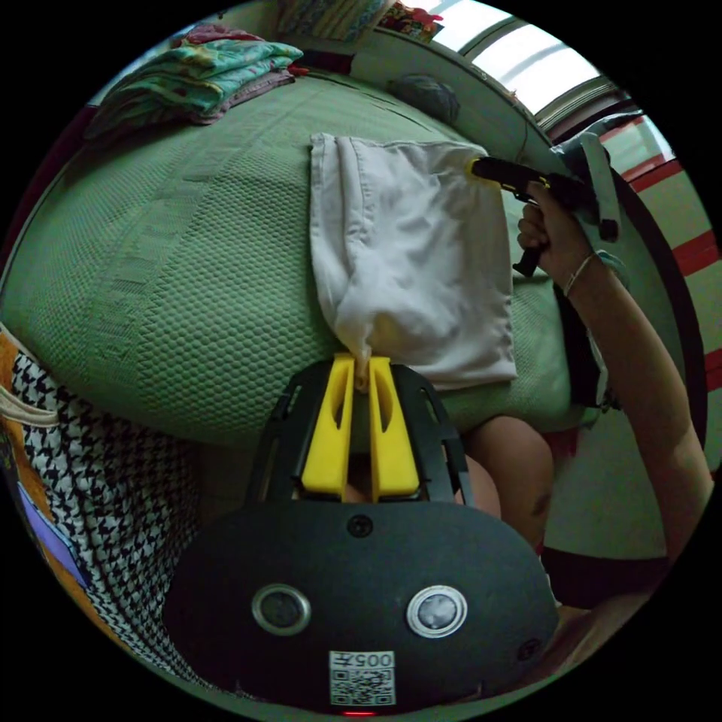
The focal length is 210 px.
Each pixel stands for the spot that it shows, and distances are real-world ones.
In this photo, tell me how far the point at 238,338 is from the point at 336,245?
13.7 centimetres

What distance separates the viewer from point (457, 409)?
10.11 inches

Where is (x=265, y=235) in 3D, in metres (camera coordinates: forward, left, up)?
(0.187, 0.107, 0.142)

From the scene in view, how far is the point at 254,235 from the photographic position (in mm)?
182

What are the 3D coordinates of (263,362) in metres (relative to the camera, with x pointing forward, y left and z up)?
(0.174, 0.089, 0.004)

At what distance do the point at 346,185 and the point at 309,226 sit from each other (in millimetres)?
68

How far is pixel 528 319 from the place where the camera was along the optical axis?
1.204 feet

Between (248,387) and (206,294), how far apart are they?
9.6 centimetres

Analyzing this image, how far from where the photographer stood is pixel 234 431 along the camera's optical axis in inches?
6.92

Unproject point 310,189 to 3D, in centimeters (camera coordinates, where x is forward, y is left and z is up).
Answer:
(20.1, 6.6, 21.9)

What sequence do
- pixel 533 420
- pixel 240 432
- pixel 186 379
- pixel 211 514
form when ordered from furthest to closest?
pixel 211 514 → pixel 533 420 → pixel 240 432 → pixel 186 379

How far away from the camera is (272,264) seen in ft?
0.615

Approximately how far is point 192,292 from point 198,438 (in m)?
0.147

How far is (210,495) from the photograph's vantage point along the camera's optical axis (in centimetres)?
45.8

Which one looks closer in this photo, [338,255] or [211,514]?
[338,255]

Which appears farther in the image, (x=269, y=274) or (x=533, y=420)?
(x=533, y=420)

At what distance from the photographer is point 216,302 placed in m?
0.159

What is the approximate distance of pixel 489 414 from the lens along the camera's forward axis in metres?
0.284

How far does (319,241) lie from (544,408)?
0.487 metres

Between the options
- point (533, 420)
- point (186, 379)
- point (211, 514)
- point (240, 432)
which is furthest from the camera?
point (211, 514)

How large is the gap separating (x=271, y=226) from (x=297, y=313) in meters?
0.112

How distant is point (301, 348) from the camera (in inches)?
7.36
